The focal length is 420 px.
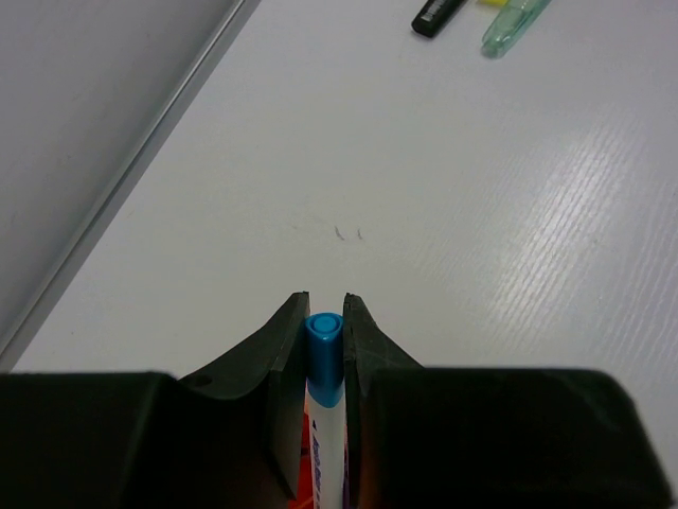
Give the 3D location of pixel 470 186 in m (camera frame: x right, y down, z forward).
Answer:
(0.093, -0.050, 0.303)

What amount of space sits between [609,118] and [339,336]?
0.910ft

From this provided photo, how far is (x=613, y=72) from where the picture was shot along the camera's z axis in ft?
0.969

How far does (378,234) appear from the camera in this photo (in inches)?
12.35

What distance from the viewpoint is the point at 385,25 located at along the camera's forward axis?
0.370 metres

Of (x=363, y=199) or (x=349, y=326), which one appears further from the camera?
(x=363, y=199)

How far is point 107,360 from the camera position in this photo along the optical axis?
0.354 m

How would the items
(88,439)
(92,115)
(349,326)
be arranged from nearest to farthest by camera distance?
(88,439), (349,326), (92,115)

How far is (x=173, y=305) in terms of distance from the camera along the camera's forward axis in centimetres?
35.0

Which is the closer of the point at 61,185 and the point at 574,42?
the point at 574,42

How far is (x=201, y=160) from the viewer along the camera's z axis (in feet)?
1.273

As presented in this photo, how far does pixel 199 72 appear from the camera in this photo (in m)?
0.442

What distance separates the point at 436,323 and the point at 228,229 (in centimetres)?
19.1

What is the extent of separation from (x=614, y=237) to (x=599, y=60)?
0.136 meters

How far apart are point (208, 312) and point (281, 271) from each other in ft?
0.231

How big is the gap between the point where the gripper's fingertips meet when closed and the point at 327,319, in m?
0.024

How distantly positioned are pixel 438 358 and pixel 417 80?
0.224 meters

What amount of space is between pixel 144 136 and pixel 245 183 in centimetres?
16.4

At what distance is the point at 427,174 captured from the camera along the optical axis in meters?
0.316

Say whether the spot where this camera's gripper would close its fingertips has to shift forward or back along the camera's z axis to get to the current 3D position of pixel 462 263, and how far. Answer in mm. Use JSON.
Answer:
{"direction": "forward", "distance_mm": 140}

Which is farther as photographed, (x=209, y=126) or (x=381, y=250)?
(x=209, y=126)

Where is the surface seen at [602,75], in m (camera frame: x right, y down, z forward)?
(0.188, -0.130, 0.297)

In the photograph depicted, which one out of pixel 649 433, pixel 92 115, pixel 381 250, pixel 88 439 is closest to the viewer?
pixel 88 439

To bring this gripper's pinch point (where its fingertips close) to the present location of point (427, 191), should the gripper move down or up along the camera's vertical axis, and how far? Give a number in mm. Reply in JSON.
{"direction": "up", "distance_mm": 66}

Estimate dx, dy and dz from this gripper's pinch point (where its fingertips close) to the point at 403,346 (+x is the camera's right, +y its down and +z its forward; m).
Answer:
(0.048, 0.044, 0.135)

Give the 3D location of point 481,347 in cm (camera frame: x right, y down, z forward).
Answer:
(9.0, 6.0, 26.9)

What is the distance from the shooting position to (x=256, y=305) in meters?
0.326
